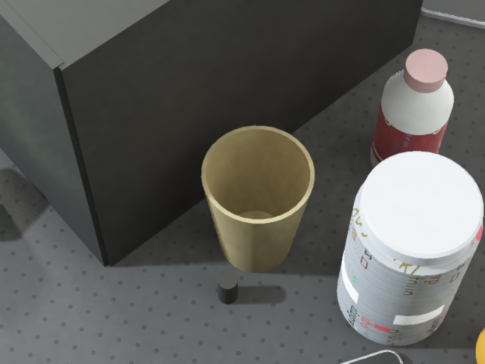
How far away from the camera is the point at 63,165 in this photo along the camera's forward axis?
69.3cm

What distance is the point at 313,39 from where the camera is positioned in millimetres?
758

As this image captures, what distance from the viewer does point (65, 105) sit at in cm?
60.0

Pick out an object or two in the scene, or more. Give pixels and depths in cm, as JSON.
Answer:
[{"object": "jar", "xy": [408, 246], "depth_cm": 63.4}, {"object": "cup", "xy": [257, 190], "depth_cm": 79.0}]

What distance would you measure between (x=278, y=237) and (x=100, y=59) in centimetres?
20.8

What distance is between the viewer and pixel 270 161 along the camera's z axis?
0.758 m

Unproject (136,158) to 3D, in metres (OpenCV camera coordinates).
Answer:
(-0.072, -0.016, 0.698)

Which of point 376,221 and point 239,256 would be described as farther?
point 239,256

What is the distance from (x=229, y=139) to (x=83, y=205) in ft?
0.372

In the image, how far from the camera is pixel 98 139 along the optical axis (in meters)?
0.646

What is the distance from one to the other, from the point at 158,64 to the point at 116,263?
0.703 ft

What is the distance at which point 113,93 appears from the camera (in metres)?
0.621

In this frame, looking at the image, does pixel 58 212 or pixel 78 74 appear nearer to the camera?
pixel 78 74

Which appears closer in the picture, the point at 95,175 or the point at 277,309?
the point at 95,175

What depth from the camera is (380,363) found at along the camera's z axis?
745 millimetres

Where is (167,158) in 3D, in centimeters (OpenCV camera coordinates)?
(-5.3, -1.7, 72.9)

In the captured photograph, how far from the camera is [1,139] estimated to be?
0.816 meters

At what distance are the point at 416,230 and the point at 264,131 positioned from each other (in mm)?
147
